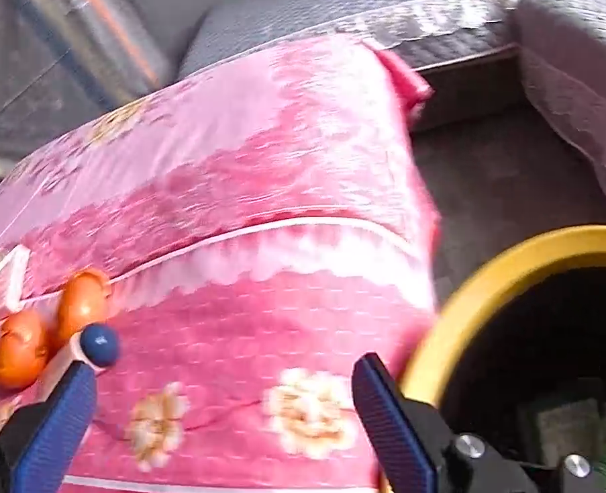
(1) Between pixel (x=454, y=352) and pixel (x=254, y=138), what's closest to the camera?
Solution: pixel (x=454, y=352)
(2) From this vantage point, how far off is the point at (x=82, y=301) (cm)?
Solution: 29.0
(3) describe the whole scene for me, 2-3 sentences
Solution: A gripper with two blue-padded fingers is over a surface covered in a pink flowered cloth. On the left are two orange, fruit-like objects and a pale item with a round dark blue end. A dark container with a yellow rim is on the right, and grey upholstered furniture is in the background.
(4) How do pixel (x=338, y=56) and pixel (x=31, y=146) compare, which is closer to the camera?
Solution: pixel (x=338, y=56)
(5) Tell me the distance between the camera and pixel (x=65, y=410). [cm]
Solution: 8.2
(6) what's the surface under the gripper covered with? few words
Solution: Pink floral cloth
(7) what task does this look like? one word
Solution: Tidying
